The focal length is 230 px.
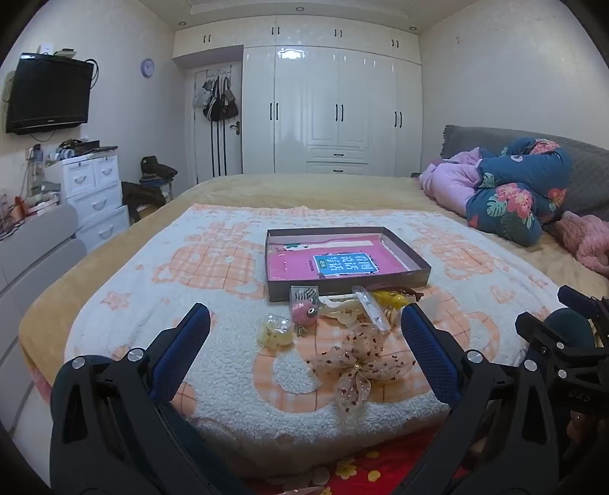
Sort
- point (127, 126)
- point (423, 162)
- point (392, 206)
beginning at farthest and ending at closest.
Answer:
point (423, 162) → point (127, 126) → point (392, 206)

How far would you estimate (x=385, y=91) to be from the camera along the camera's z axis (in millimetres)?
2458

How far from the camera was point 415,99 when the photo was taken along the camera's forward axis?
2.490 meters

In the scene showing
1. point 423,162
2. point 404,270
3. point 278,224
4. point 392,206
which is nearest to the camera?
point 404,270

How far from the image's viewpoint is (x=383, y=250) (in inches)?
21.60

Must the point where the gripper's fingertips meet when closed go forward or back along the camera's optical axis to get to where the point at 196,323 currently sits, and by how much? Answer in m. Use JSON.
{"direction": "back", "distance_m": 0.037}

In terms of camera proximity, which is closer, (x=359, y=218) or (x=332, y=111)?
(x=359, y=218)

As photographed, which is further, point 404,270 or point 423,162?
point 423,162

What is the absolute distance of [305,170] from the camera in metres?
2.832

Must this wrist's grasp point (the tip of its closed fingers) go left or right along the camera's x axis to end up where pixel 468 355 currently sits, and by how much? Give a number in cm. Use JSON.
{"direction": "right", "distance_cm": 6.0}

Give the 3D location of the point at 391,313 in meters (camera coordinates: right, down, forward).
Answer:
(0.123, 0.101, 0.307)

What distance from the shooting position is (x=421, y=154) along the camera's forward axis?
2.801 metres

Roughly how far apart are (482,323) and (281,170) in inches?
109.65

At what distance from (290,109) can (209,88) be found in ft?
4.503

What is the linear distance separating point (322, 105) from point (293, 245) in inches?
101.89

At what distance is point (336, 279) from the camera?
36.7 cm

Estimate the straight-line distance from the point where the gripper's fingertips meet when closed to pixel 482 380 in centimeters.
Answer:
10.0

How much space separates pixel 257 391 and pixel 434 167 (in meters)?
1.483

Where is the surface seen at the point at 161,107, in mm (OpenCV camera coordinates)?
(-1766, -1666, 2153)

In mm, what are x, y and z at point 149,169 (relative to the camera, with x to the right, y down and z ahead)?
(-1622, -767, 1983)

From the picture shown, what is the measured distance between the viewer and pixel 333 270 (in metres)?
0.456

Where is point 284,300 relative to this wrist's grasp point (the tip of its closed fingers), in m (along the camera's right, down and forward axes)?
(-0.032, 0.058, 0.236)

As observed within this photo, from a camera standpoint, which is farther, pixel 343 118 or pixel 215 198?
pixel 343 118

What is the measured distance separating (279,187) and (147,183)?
1618 millimetres

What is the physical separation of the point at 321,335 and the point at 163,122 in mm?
3144

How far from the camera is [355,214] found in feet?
2.650

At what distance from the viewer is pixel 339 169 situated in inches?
112.30
